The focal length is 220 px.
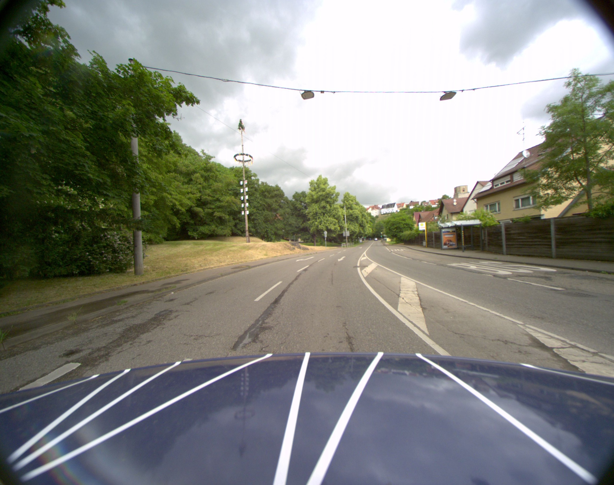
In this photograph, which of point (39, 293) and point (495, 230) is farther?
point (495, 230)

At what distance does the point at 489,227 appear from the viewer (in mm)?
16037

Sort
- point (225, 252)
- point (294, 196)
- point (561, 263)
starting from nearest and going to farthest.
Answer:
point (561, 263)
point (225, 252)
point (294, 196)

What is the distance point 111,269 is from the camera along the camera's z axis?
32.5ft

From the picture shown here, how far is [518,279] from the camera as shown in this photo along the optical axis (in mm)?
8140

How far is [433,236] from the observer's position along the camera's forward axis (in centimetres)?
2680

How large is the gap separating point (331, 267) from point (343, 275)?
3324mm

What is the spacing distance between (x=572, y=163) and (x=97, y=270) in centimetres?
2249

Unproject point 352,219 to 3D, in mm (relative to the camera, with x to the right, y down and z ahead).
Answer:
(12184, -6946, 59343)

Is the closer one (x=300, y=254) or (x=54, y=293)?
(x=54, y=293)

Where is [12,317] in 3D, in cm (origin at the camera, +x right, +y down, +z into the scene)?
(-699, 171, 510)

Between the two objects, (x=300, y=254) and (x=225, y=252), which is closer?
(x=225, y=252)

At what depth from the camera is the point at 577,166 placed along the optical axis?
9.97 m

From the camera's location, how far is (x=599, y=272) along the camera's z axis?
7.76 meters

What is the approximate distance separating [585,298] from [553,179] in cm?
850

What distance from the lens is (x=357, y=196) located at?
6992 cm

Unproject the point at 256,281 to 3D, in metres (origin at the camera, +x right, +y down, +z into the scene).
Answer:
(-2.32, 1.64, 9.76)

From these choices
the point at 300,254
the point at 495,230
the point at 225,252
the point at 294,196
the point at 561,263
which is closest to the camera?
the point at 561,263

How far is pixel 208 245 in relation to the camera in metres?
27.5

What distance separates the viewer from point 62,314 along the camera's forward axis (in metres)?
5.44

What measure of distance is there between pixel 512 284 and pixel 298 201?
6370 cm

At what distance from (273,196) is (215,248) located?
4210cm

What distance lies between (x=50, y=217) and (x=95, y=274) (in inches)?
171
